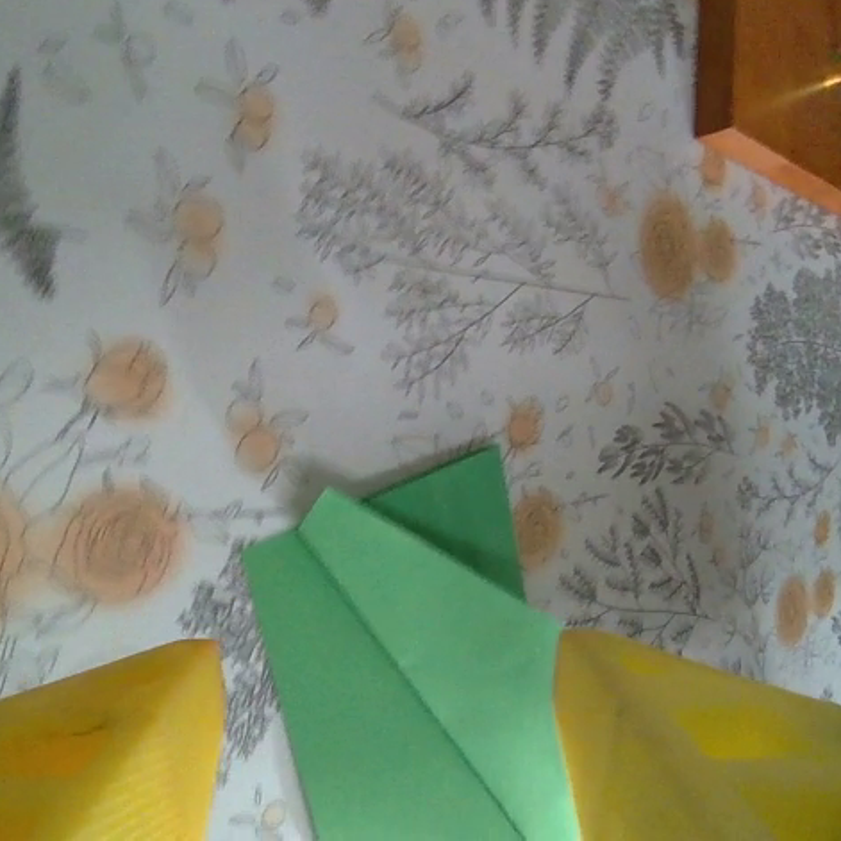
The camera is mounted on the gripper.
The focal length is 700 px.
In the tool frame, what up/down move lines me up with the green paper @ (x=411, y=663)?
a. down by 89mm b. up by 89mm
a.
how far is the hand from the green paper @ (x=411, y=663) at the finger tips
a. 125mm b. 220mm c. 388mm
a.
